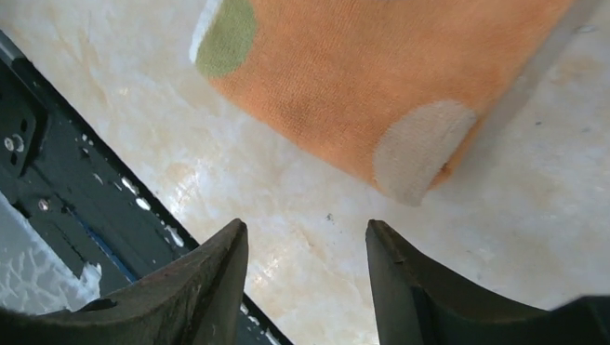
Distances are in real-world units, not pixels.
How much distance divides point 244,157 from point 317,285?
0.274ft

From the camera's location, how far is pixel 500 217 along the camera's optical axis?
6.77 inches

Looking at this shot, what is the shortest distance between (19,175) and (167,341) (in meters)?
0.323

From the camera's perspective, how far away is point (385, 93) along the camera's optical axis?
167 mm

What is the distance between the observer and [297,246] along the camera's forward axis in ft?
0.746

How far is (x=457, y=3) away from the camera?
5.70 inches

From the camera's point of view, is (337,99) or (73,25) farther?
(73,25)

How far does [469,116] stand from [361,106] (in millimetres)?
45

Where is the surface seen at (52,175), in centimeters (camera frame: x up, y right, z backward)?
(-0.2, -19.1, -31.0)

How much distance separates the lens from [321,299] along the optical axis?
230 mm

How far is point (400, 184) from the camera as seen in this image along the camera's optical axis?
6.64 inches

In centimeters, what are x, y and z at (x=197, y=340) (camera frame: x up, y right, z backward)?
(-3.4, -2.2, -8.2)

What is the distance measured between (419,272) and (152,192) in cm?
21.9

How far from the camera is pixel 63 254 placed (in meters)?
0.325

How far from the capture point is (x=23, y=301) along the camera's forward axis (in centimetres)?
37.7

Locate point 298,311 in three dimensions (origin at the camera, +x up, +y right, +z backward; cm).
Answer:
(-8.2, -0.3, -24.0)

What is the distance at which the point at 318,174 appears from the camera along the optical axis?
208mm

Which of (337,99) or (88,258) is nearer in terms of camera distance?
(337,99)

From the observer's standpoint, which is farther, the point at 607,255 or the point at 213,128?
the point at 213,128

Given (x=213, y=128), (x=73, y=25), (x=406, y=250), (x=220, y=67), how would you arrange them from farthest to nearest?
(x=73, y=25)
(x=213, y=128)
(x=220, y=67)
(x=406, y=250)

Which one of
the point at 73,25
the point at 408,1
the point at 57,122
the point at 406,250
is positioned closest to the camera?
the point at 406,250

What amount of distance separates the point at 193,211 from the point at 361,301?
11.7cm

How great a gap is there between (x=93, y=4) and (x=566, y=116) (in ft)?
0.861
